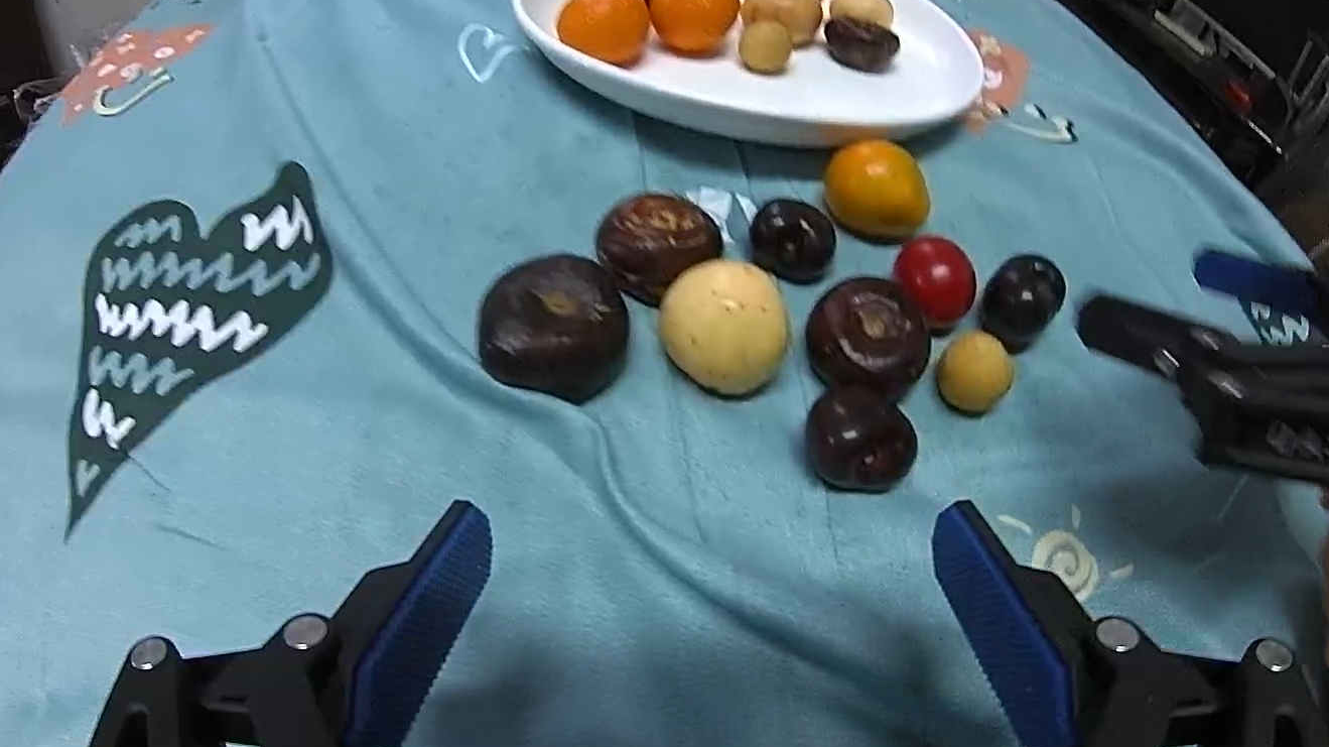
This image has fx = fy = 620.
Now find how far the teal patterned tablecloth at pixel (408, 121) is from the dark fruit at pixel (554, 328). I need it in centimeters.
15.7 centimetres

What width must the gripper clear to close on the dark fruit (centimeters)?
4.3 centimetres

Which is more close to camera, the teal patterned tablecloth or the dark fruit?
The dark fruit

